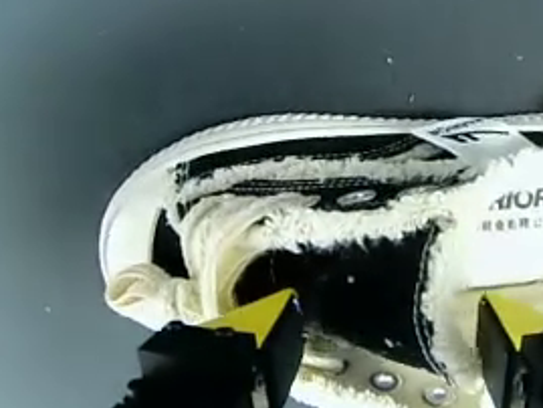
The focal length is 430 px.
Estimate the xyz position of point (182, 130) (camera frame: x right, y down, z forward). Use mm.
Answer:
(-47, -36, 217)

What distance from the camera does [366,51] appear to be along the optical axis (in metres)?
0.180

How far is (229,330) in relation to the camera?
10.0 centimetres

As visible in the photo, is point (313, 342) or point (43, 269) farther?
point (43, 269)

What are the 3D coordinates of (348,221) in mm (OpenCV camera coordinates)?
(22, 5, 122)

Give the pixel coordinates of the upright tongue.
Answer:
[378, 287]

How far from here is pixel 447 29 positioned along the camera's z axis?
166 mm

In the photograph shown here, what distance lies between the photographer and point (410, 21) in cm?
17.1

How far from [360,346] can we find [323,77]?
12.0 centimetres

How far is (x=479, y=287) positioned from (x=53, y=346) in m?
0.311

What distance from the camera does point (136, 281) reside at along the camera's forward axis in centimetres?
15.7

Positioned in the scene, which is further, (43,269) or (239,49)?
(43,269)

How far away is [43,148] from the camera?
0.253 metres

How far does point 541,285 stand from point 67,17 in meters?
0.293

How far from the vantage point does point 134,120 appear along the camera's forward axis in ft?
0.738

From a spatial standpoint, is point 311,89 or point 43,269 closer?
point 311,89

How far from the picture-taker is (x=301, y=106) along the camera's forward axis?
0.639 feet

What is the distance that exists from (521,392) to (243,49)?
0.598ft
